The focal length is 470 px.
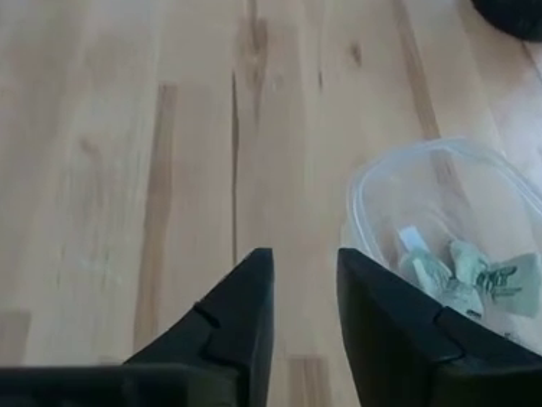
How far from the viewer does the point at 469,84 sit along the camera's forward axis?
0.32m

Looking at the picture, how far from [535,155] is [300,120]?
0.512 feet

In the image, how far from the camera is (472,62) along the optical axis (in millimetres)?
334

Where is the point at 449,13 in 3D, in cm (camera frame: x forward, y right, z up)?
(35.7, 13.7, 14.6)

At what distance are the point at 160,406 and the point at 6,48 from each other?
0.950 ft

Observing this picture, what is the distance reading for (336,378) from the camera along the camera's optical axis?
0.697 feet

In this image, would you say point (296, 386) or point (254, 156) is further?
point (254, 156)

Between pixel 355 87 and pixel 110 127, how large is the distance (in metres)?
0.15

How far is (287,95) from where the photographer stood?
0.29 metres

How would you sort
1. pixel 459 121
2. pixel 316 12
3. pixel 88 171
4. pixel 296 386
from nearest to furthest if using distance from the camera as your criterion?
pixel 296 386 < pixel 88 171 < pixel 459 121 < pixel 316 12

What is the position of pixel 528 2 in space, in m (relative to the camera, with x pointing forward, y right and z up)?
(0.334, 0.186, 0.145)

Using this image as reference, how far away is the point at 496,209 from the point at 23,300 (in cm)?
25.3

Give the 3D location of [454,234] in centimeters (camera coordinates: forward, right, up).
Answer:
(26.1, 10.2, -1.7)

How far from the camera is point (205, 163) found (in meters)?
0.25

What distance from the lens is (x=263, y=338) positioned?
7.9 cm

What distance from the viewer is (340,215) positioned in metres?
0.25

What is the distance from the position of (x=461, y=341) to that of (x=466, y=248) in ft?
0.65

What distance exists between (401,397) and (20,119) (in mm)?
244

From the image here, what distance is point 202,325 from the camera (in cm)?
6.9

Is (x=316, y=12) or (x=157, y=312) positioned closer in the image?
(x=157, y=312)

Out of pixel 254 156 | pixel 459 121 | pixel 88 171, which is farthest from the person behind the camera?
pixel 459 121

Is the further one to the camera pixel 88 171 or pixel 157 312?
pixel 88 171

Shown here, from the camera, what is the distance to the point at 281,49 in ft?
1.00
